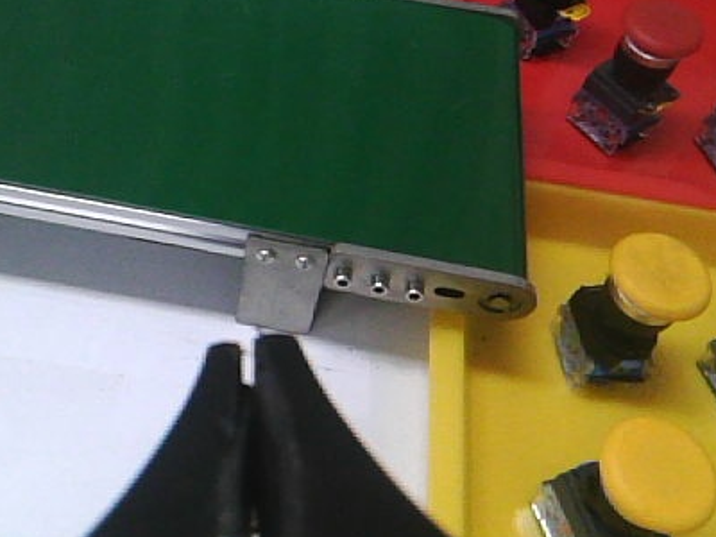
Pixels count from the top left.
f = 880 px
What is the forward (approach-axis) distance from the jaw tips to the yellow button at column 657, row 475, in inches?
approximately 5.4 inches

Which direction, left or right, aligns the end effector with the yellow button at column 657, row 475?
right

